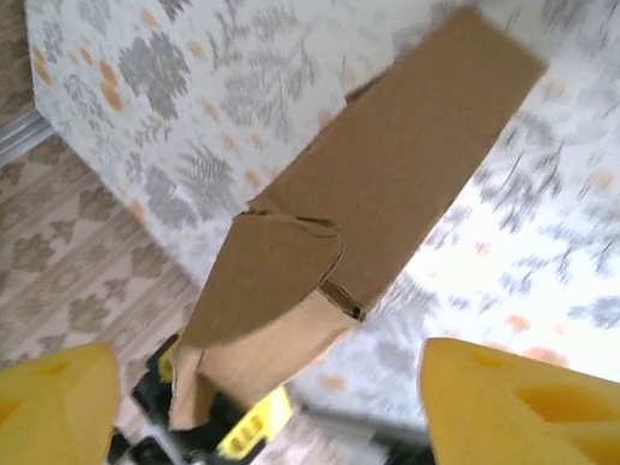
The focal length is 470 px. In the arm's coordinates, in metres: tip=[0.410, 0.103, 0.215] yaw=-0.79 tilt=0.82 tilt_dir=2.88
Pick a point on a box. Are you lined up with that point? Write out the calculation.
Box: pixel (323, 242)
Spot straight below the gripper: (587, 8)
Gap right in the picture: about -0.015 m
Gap up in the picture: about -0.012 m
Picture right, in the arm's axes = (cos(yaw), sin(yaw)) = (cos(-0.79), sin(-0.79)) = (0.704, -0.710)
Picture up, in the arm's axes = (-sin(yaw), cos(yaw)) = (0.710, 0.704)
Move = gap right * picture right + gap up * picture up = -0.015 * (0.704, -0.710) + (-0.012) * (0.710, 0.704) = (-0.019, 0.002) m
Target = tip + move = (0.410, 0.103) + (-0.019, 0.002) = (0.391, 0.105) m
Length of the move = sqrt((-0.019)^2 + 0.002^2) = 0.019 m
Lined up (within 0.02 m)? 0.019 < 0.02, so yes
